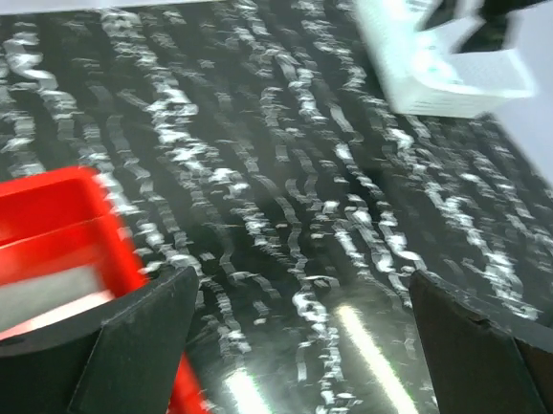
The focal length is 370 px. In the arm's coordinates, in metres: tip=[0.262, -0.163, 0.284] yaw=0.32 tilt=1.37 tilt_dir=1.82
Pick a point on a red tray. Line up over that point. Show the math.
Red tray: at (60, 225)
Spot straight below the gripper: (216, 371)
Offset right in the picture ≈ -0.175 m
Offset up in the picture ≈ 0.129 m
Picture right, in the arm's axes = (cos(yaw), sin(yaw)) = (cos(0.32), sin(0.32)) = (0.949, 0.315)
Picture up, in the arm's axes = (-sin(yaw), cos(yaw)) = (-0.315, 0.949)
Move = offset right × picture right + offset up × picture up = -0.175 × (0.949, 0.315) + 0.129 × (-0.315, 0.949) = (-0.207, 0.067) m
Goal = tip + move = (0.262, -0.163) + (-0.207, 0.067) = (0.055, -0.096) m
Length of the move = √((-0.207)² + 0.067²) = 0.218 m
Lined up already (within 0.02 m)? 0.218 ≥ 0.02, so no
